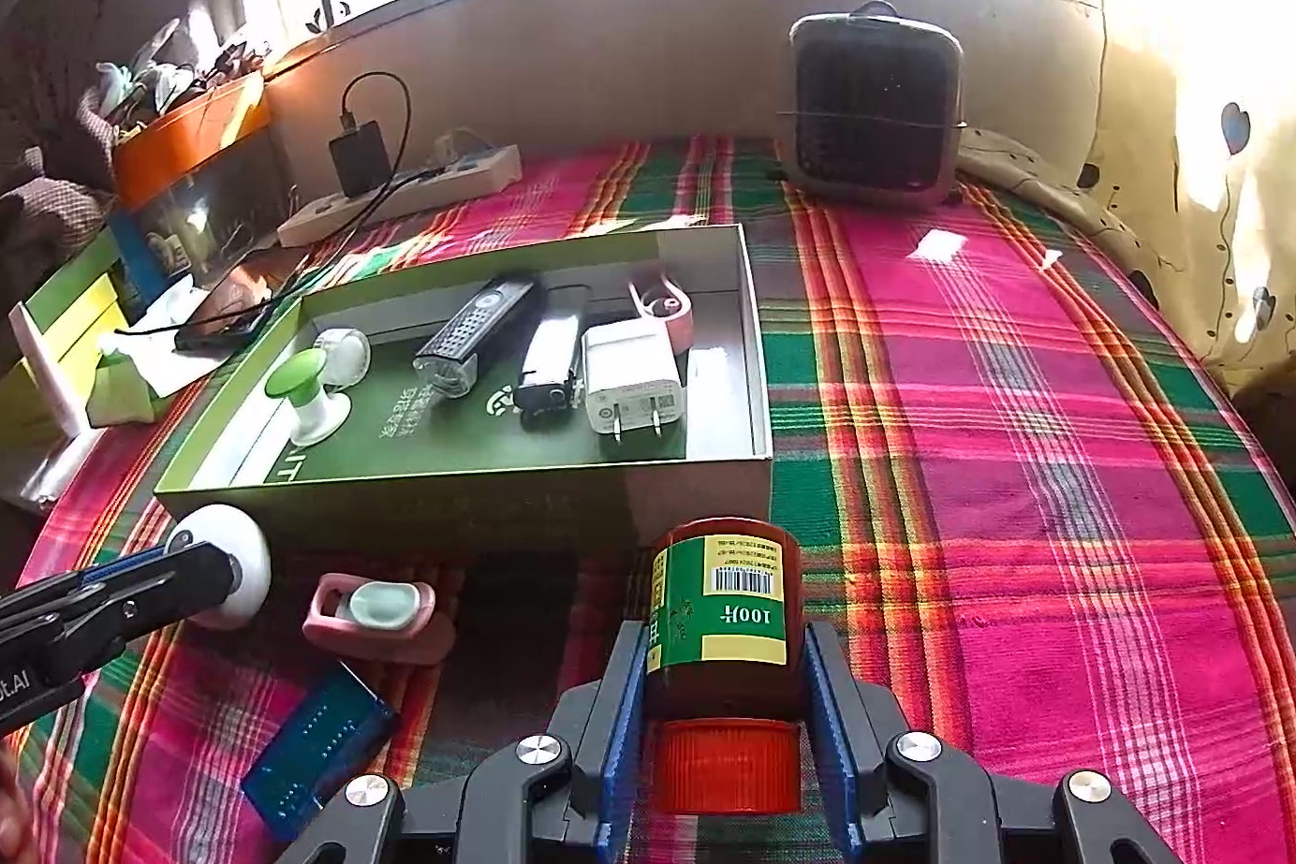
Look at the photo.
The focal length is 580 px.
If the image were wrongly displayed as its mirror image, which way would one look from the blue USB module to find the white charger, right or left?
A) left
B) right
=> A) left
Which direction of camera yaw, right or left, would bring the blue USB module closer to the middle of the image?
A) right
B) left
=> B) left
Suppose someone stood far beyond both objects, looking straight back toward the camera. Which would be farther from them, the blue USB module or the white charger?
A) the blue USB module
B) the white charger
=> A) the blue USB module
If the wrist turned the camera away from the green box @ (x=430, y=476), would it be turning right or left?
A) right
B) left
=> A) right
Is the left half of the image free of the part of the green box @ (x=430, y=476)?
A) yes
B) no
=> B) no
